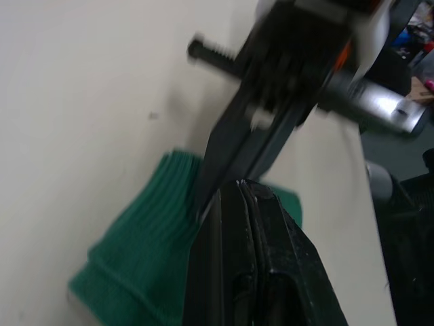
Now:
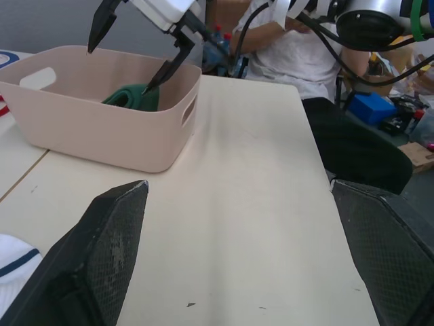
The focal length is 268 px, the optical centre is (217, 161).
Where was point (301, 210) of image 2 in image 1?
hidden
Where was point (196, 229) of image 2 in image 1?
[160, 74]
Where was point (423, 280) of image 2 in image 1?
on the gripper
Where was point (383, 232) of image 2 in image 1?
on the gripper
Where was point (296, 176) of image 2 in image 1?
hidden
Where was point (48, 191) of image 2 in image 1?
out of view
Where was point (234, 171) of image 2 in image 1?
[221, 24]
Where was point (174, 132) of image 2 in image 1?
out of view
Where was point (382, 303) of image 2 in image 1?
on the gripper
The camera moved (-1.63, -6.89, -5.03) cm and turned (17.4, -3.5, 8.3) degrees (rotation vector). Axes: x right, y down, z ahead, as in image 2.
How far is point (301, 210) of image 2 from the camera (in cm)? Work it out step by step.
In image 1: hidden, so can't triangulate
Estimated depth ≈ 31.7 cm
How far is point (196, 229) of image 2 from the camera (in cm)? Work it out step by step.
In image 1: (160, 74)
Lens distortion: small
With the camera's turn undone = (160, 74) rotated by (-17.4, 3.5, -8.3) degrees = (174, 166)
Shift in y = 166 - 229 = -63 px
Pixels from centre = 166 - 161 = 5 px
Depth = (focal length * move down - pixels from centre * move ahead) / shift = (268 * (-6.89) - 5 * (-5.03)) / (-63) = (-1846.52 - (-25.15)) / (-63) = -1821.37 / (-63) = 28.9 cm
